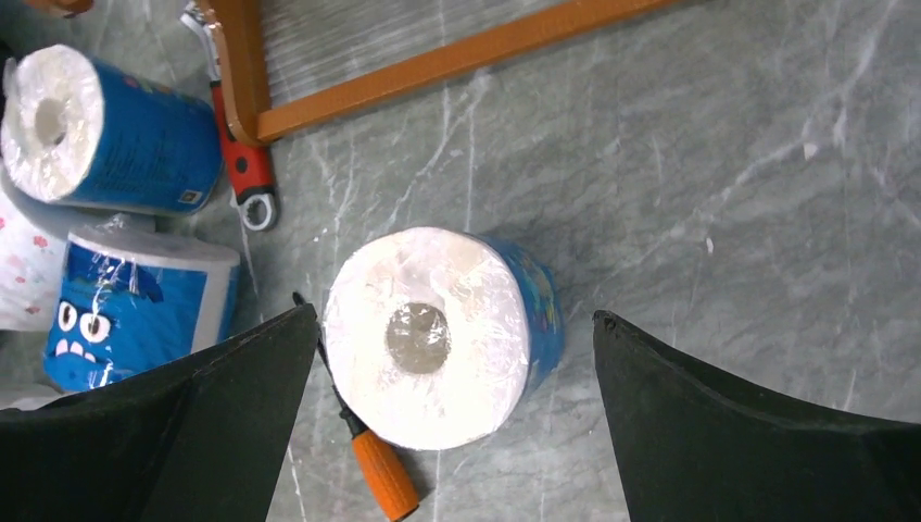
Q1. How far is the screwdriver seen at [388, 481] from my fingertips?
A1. The gap is 8.9 in.

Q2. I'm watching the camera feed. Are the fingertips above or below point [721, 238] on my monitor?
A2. In the image, the fingertips are below point [721, 238].

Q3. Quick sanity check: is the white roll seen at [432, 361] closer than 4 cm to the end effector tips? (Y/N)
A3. N

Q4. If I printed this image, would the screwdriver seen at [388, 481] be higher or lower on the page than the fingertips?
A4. In the image, the screwdriver seen at [388, 481] appears lower than the fingertips.

